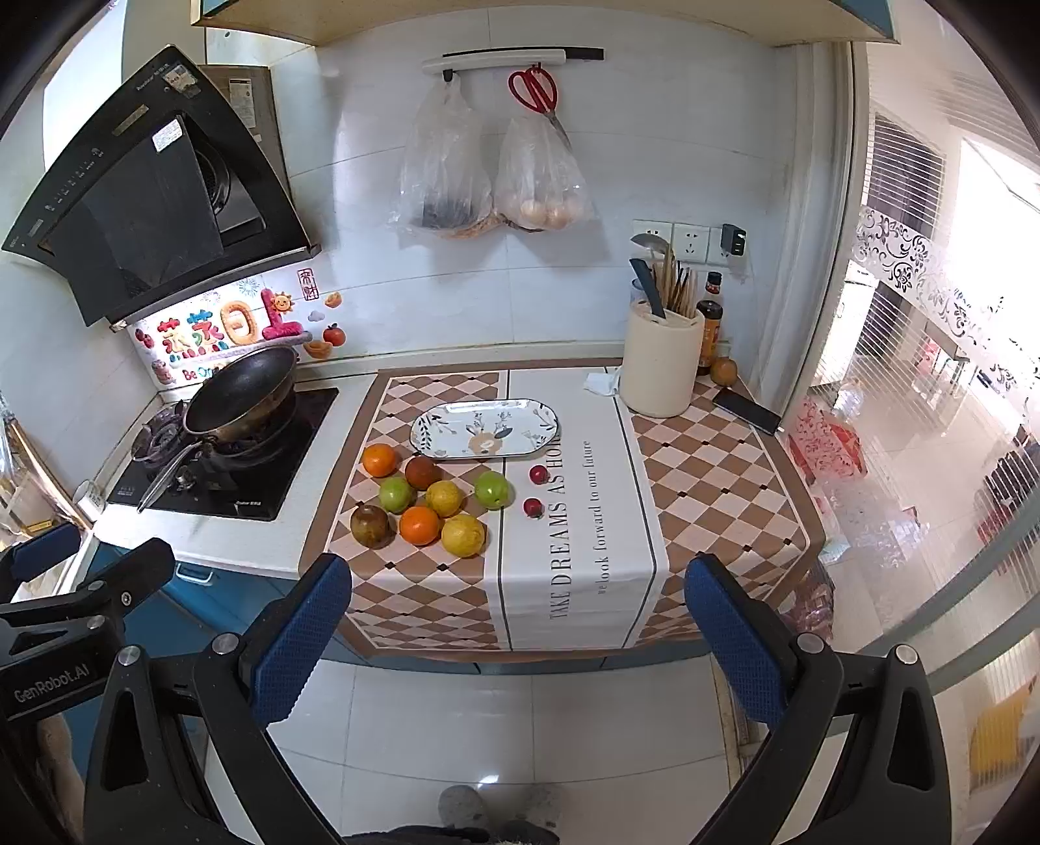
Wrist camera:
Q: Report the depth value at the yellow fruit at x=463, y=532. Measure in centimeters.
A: 55.8 cm or so.
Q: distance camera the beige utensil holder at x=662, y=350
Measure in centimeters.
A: 68.2 cm, roughly.
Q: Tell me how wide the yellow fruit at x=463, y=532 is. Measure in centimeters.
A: Approximately 6.4 cm.
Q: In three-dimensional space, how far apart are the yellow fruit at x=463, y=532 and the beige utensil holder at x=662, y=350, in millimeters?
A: Estimated: 466 mm.
